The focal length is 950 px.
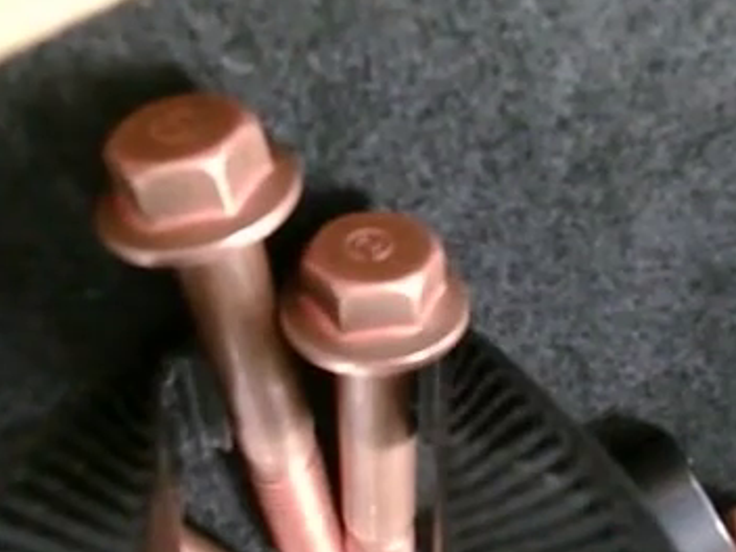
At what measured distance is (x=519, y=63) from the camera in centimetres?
10.7

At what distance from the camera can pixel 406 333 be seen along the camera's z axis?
0.096m

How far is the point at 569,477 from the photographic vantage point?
0.094 meters

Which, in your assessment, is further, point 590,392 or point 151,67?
point 590,392

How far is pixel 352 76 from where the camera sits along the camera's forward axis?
0.343ft

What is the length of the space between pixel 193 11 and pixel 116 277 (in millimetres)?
30

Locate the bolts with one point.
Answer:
(197,178)

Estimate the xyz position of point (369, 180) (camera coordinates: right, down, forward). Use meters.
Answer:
(0.000, -0.011, 0.113)

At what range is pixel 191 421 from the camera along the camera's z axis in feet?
0.352

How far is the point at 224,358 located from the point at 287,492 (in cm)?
2.4

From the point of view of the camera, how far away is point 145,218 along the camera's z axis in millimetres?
84

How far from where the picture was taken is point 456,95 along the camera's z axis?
0.355 feet

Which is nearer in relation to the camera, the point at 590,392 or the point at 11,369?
the point at 11,369

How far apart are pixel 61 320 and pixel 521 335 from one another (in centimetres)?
6.2

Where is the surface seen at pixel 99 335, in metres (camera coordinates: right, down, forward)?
(-0.030, 0.007, 0.108)

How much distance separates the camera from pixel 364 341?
96 millimetres
